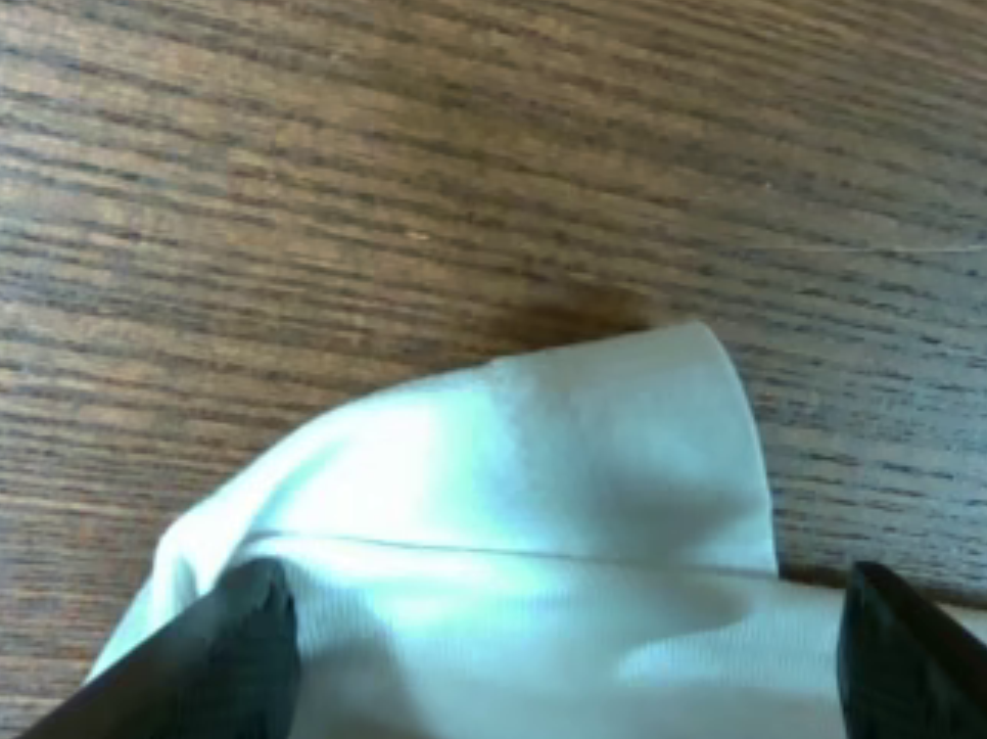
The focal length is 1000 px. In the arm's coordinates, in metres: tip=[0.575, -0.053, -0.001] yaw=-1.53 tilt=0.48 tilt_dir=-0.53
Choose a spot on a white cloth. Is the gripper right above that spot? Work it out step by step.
White cloth: at (565, 645)
Where the gripper would land: (542, 578)
Gap right in the image ≈ 0.003 m
Gap up in the image ≈ -0.007 m
Image right, in the arm's axes = (cos(yaw), sin(yaw)) = (cos(-1.53), sin(-1.53)) = (0.041, -0.999)
Image up, in the arm's axes = (-sin(yaw), cos(yaw)) = (0.999, 0.041)
Move = gap right × image right + gap up × image up = 0.003 × (0.041, -0.999) + (-0.007) × (0.999, 0.041) = (-0.007, -0.003) m
Goal = tip + move = (0.575, -0.053) + (-0.007, -0.003) = (0.568, -0.056) m
Length of the move = √((-0.007)² + (-0.003)²) = 0.008 m
Lined up (within 0.02 m)? 0.008 < 0.02, so yes
